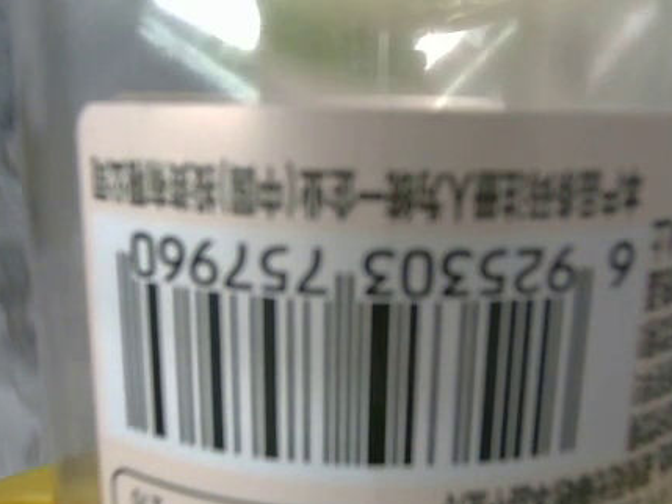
Query: Depth of the spot at pixel 30,392 from the viewer?
Result: around 44.2 cm
Query: Depth to the spot at pixel 13,424, please.
Result: around 42.7 cm
Query: What's the distance to the spot at pixel 50,450 from the camera position?
Result: around 41.1 cm
Query: Q: distance between the spot at pixel 30,392 and the spot at pixel 13,424?
Result: around 2.4 cm
Query: How far away from the viewer does the spot at pixel 49,392 sit?
Result: around 44.2 cm
Query: Taking depth into account, what's the distance between the spot at pixel 49,392 and the spot at pixel 50,450?
Result: around 4.7 cm
